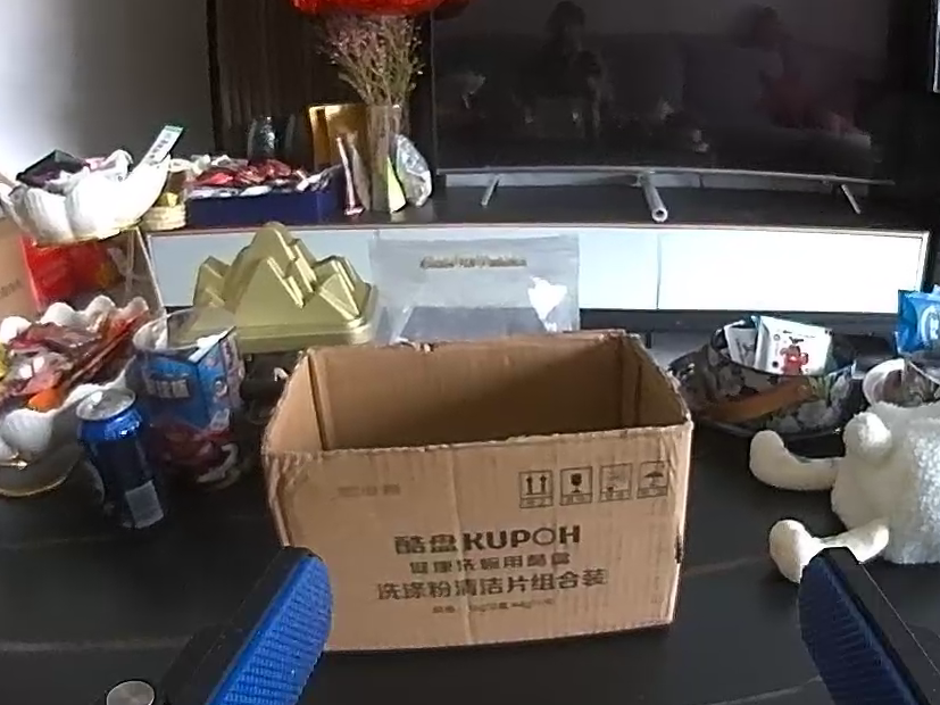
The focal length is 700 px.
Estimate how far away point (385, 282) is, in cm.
65.7
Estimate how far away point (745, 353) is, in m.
0.66
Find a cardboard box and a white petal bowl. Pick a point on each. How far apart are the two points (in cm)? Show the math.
Cardboard box: at (488, 490), depth ≈ 36.4 cm
White petal bowl: at (21, 434), depth ≈ 45.2 cm
Gap across the image ≈ 41.3 cm
Depth gap = 45.2 − 36.4 = 8.8 cm
Distance = √(gap across the image² + depth gap²) = √(41.3² + 8.8²) = 42.2 cm
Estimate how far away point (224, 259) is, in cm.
155.6
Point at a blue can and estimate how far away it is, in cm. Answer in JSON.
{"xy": [115, 445], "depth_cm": 45.9}
